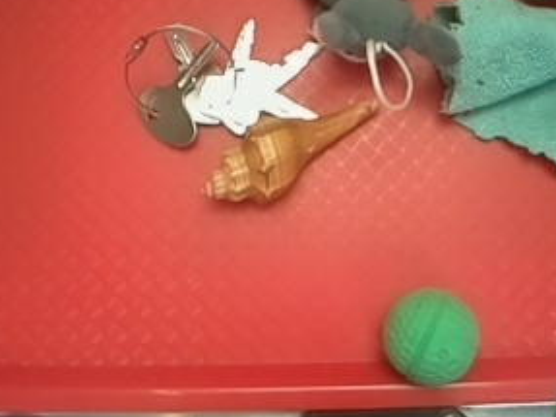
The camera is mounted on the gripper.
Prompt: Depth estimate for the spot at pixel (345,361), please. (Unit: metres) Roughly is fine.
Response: 0.28 m

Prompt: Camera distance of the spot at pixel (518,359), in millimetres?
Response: 277 mm

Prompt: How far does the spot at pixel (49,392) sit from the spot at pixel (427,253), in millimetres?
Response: 176 mm

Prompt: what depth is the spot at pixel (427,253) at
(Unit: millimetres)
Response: 286 mm

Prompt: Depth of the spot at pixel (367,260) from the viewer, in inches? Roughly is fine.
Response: 11 in

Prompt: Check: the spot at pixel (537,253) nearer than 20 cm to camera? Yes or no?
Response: no

